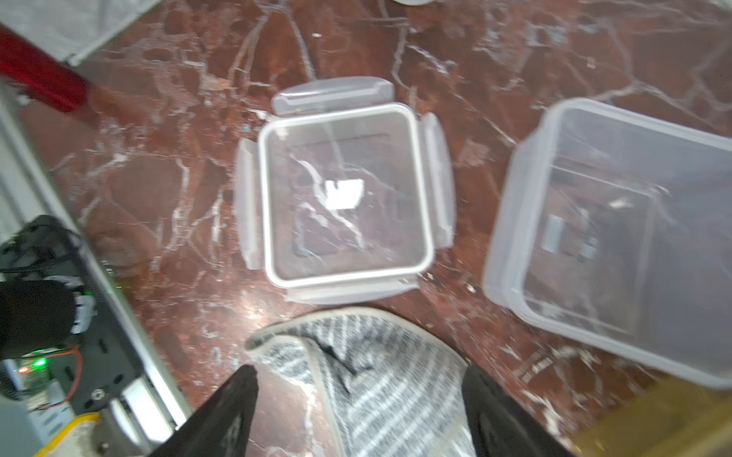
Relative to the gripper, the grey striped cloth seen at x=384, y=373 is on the right.
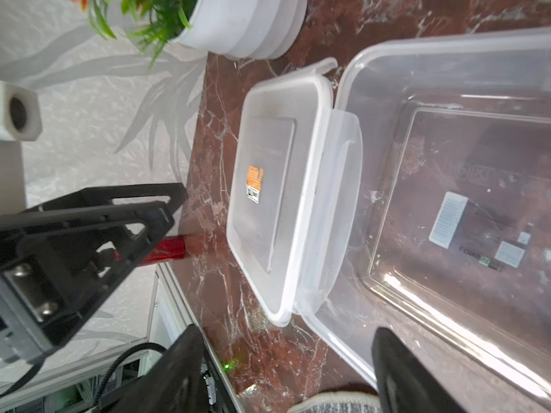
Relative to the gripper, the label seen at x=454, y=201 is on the right.
